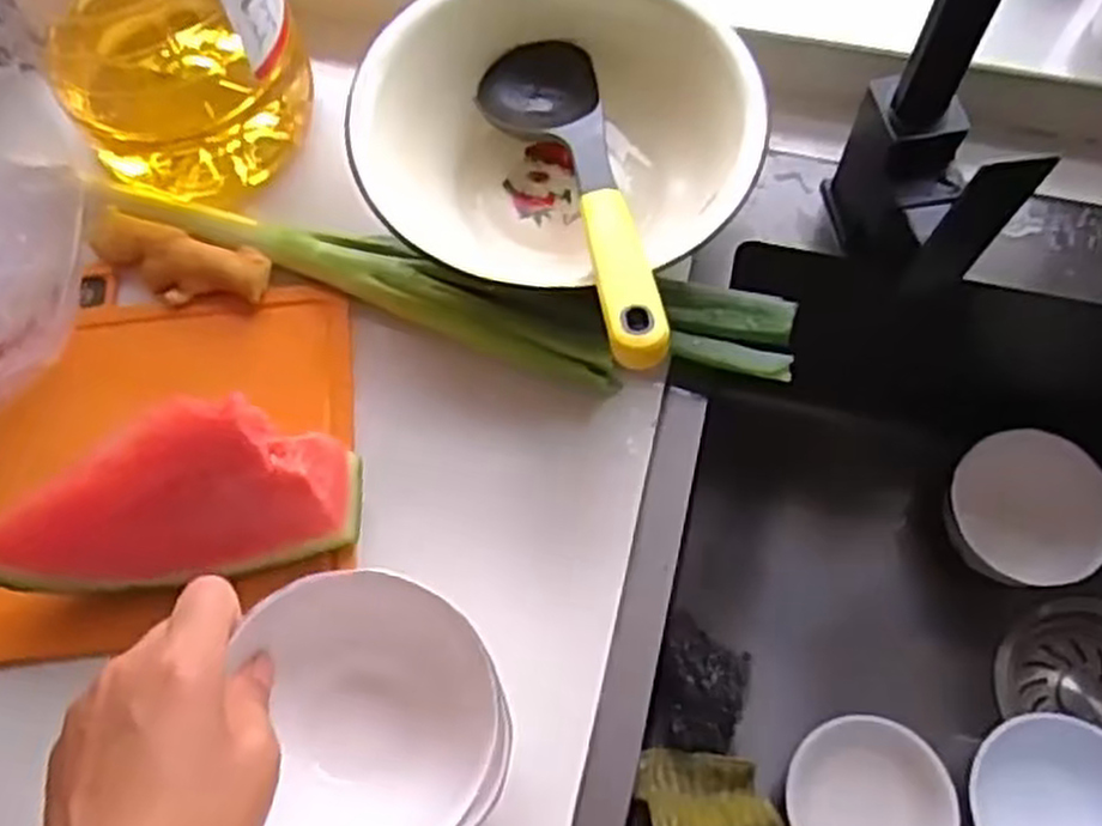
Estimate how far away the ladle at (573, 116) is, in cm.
53.2
